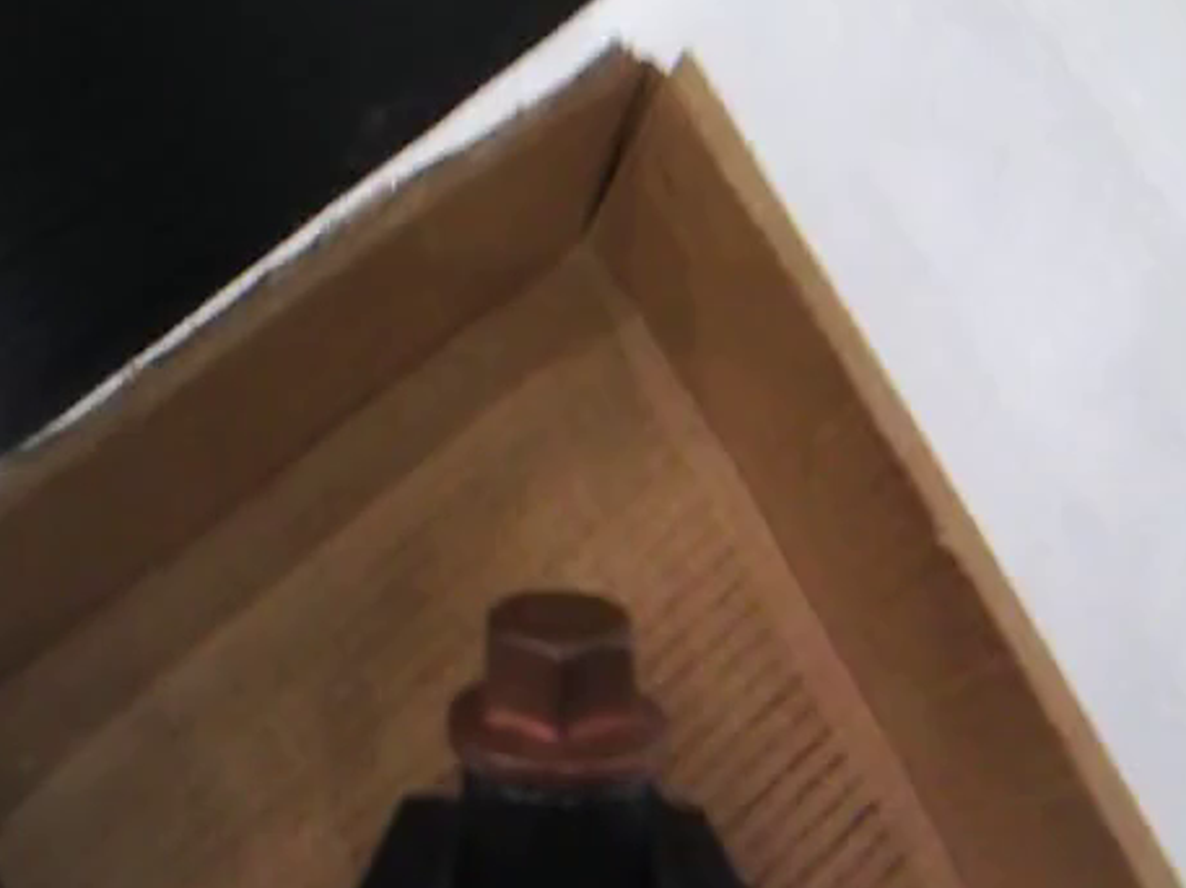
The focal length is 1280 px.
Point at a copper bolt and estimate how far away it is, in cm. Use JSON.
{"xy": [556, 707], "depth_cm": 9.7}
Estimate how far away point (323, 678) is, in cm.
20.3
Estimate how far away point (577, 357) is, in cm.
22.4
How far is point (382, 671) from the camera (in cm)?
20.4
